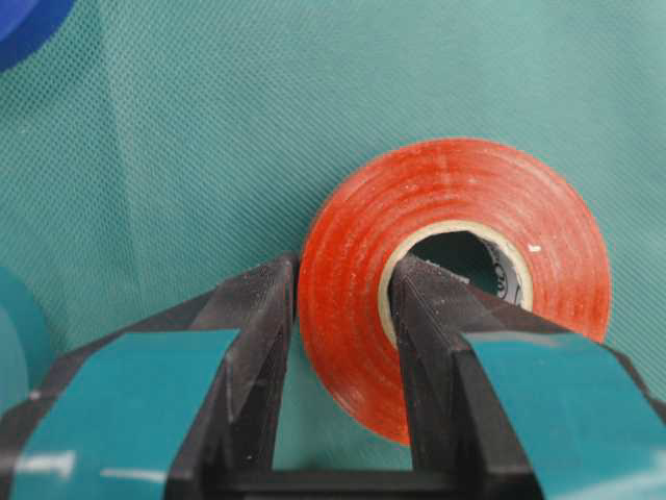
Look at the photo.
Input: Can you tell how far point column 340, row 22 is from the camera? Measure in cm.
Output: 17.4 cm
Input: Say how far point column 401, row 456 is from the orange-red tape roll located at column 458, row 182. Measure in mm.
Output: 86 mm
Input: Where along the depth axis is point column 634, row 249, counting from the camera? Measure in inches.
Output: 7.4 in
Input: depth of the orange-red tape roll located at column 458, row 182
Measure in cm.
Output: 14.4 cm
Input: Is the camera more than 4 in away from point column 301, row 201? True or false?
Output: true
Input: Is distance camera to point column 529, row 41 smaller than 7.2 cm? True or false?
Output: false
